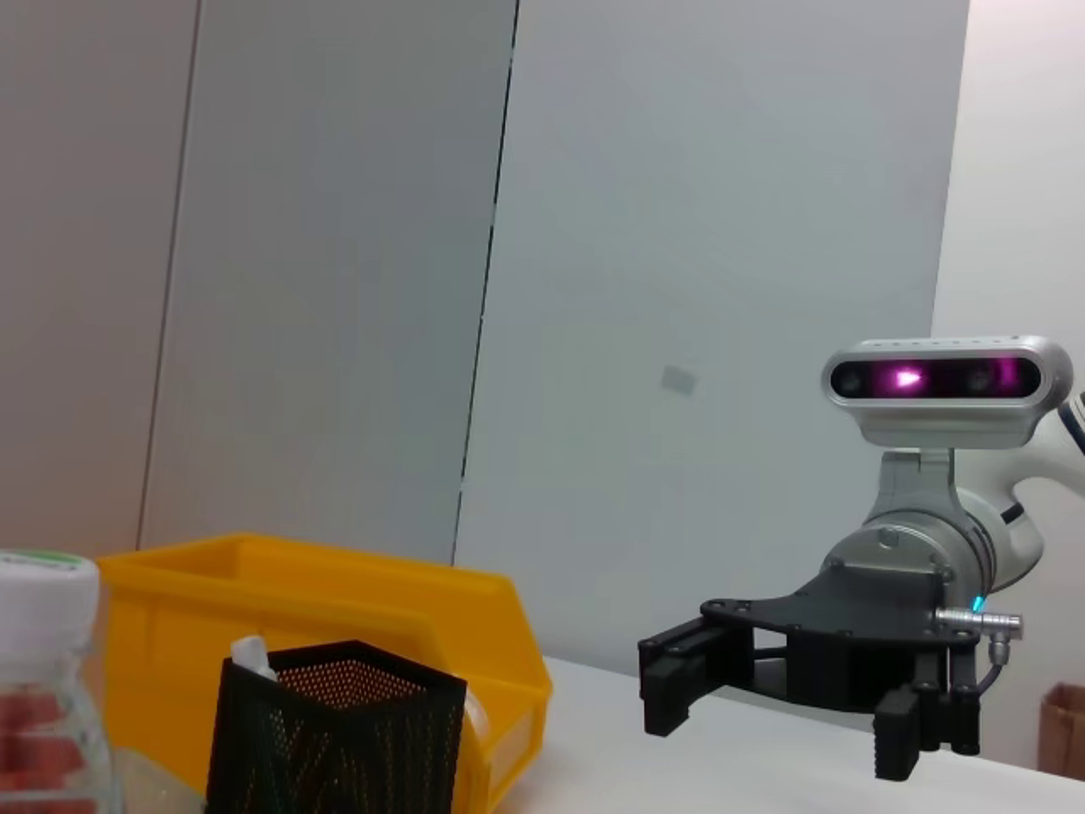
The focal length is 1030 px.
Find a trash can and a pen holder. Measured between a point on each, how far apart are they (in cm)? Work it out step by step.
Trash can: pixel (306, 601), depth ≈ 50.0 cm
Pen holder: pixel (339, 728), depth ≈ 37.1 cm
Gap across the image ≈ 4.6 cm
Depth gap = 50.0 − 37.1 = 12.9 cm
Distance = √(gap across the image² + depth gap²) = √(4.6² + 12.9²) = 13.7 cm
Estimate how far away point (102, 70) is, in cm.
55.9
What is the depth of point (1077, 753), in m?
2.347
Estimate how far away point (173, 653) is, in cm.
52.3
